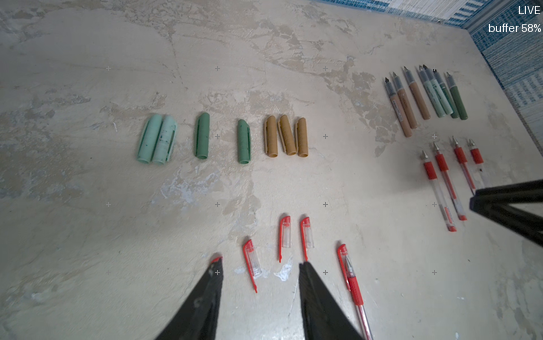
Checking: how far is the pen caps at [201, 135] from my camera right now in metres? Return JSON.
{"answer_m": 0.242}
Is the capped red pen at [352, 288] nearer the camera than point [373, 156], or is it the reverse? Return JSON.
{"answer": "capped red pen at [352, 288]"}
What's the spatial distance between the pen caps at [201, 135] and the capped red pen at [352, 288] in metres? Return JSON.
{"answer_m": 0.262}
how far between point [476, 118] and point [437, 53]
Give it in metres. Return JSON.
{"answer_m": 0.185}
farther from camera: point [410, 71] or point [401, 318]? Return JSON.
{"answer": "point [410, 71]"}
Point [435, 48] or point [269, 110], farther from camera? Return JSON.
{"answer": "point [435, 48]"}
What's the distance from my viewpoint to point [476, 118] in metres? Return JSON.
{"answer_m": 0.453}
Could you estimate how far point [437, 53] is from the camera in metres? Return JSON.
{"answer_m": 0.500}
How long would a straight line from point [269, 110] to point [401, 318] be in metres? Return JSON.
{"answer_m": 0.323}
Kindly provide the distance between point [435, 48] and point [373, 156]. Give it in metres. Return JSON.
{"answer_m": 0.429}
